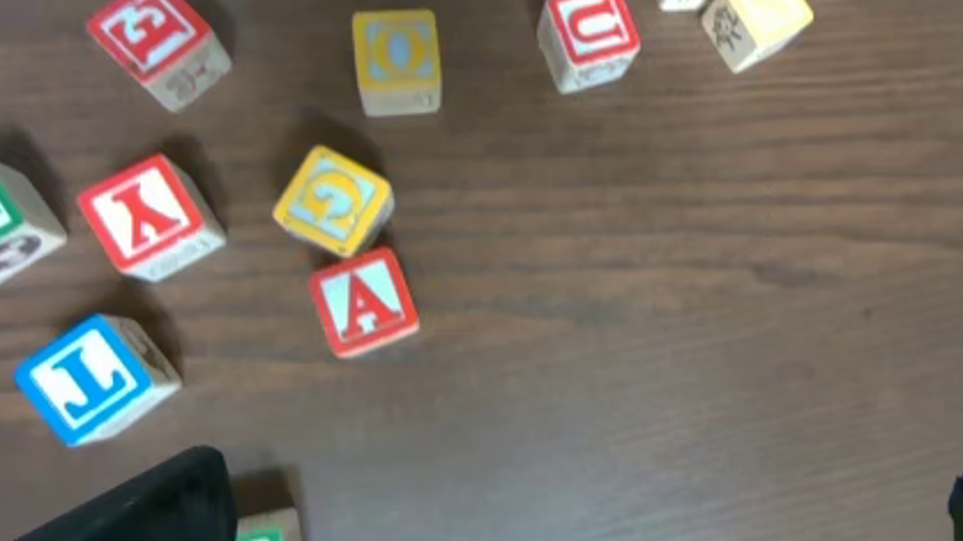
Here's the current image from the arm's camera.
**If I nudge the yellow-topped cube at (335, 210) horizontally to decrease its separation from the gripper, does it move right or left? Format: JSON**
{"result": "right"}

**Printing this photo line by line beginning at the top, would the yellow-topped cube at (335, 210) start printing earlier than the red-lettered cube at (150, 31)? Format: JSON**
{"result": "no"}

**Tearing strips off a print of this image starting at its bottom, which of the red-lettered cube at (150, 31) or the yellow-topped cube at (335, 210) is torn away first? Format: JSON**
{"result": "the yellow-topped cube"}

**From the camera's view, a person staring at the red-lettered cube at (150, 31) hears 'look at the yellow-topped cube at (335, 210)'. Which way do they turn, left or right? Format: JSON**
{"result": "right"}

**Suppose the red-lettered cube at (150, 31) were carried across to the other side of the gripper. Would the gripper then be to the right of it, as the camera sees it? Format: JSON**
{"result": "no"}

